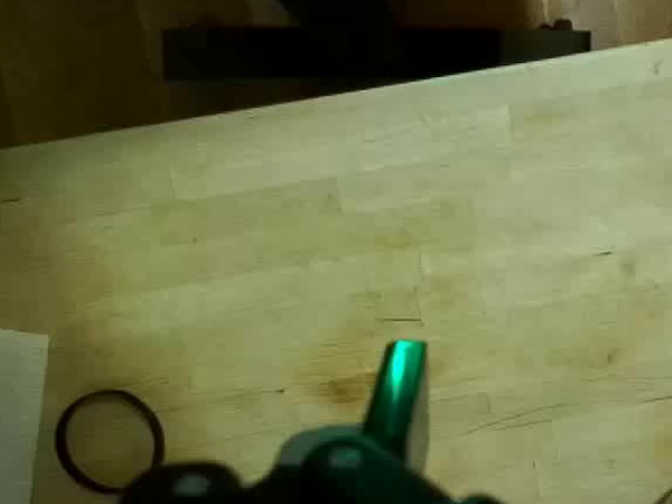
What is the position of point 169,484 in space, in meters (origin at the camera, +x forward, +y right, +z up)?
(0.110, -0.020, -0.029)

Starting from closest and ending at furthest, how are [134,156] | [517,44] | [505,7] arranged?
[134,156] → [517,44] → [505,7]

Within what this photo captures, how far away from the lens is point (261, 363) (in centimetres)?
50.2

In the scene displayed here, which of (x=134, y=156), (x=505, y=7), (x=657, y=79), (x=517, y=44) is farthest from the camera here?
(x=505, y=7)

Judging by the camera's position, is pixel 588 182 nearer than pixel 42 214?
Yes

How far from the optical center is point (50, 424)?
519mm

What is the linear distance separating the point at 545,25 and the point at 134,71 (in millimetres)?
617

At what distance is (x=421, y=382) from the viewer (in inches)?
5.61

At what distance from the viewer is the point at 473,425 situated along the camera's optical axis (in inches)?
19.15

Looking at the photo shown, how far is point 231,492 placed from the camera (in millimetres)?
110

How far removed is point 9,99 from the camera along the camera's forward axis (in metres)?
1.377

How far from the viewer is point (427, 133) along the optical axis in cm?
48.4

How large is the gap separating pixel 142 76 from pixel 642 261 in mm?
1021

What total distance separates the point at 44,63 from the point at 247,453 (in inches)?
39.98

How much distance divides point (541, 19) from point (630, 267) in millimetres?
914

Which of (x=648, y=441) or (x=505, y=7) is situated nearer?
(x=648, y=441)

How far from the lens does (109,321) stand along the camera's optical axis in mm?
513

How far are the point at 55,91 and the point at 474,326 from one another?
1.043 meters

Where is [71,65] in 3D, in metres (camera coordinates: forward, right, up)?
(1.361, -0.378, 0.272)

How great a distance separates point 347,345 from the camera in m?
0.495

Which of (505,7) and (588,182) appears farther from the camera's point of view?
(505,7)

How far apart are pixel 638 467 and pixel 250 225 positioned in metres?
0.264

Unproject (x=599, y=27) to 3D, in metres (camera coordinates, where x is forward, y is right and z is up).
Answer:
(1.283, 0.403, 0.347)
